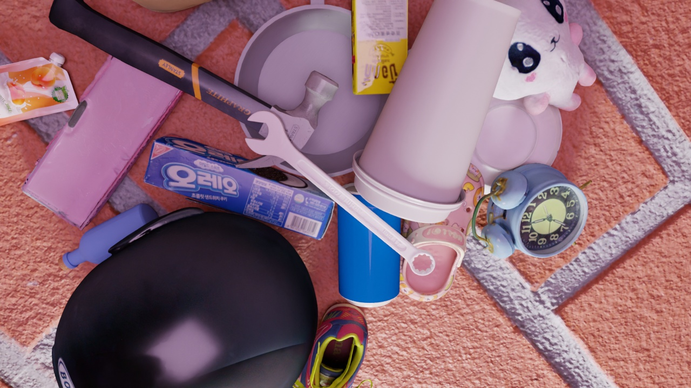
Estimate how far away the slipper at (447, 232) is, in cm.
62.4
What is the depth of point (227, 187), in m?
0.584
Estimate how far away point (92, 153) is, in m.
0.584
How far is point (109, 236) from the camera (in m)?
0.601
